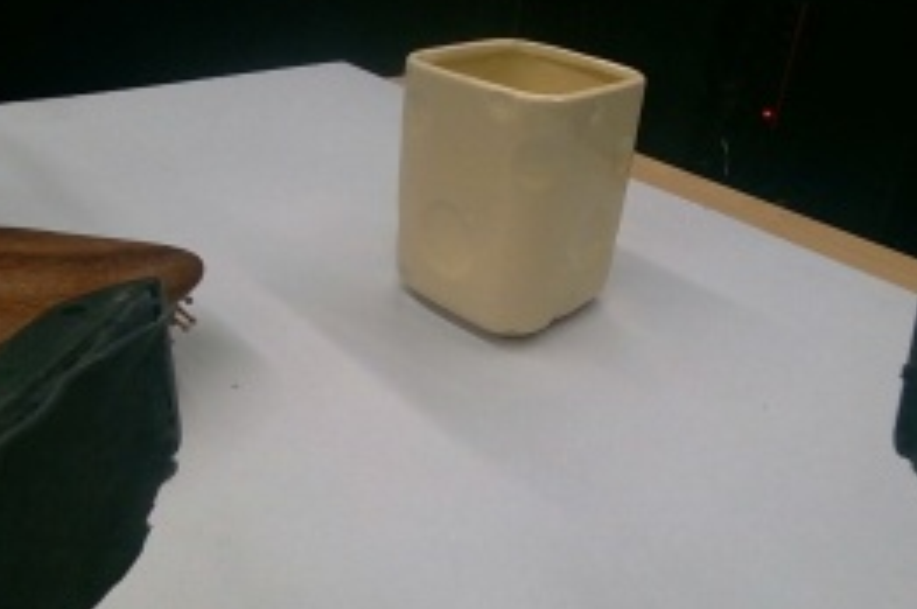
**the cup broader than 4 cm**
Yes

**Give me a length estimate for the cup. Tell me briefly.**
close to 13.4 cm

